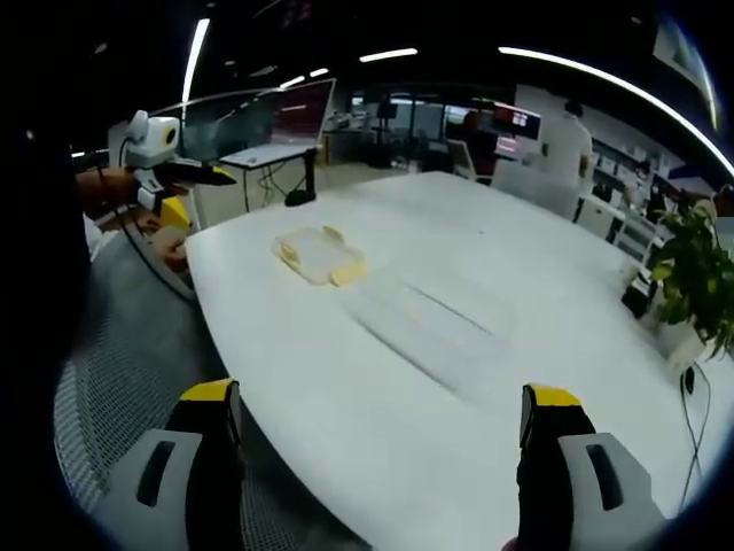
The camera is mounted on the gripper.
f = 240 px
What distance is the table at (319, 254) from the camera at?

Roughly 43 cm from the viewpoint.

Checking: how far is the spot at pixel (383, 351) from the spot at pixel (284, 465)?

Somewhere around 17 cm.

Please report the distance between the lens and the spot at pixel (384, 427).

About 20 cm.

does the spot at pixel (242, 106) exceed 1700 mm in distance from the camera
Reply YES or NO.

YES

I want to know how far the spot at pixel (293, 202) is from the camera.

I'd say 63 cm.

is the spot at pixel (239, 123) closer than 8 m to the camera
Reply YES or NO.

YES

